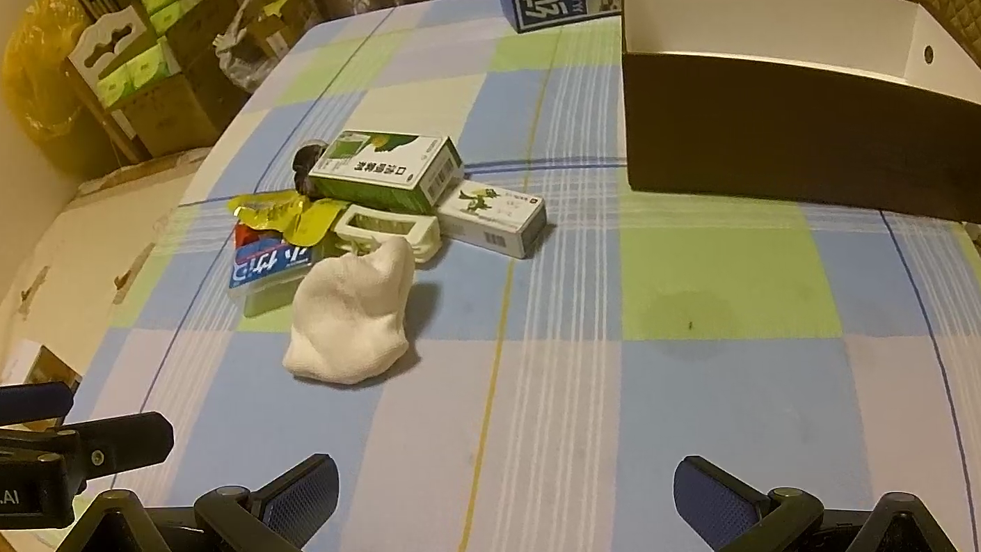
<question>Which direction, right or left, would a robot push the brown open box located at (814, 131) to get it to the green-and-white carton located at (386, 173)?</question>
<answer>left</answer>
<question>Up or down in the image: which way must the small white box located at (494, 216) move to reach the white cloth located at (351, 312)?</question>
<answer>down</answer>
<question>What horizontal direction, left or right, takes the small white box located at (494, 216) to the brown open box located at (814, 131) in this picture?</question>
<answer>right</answer>
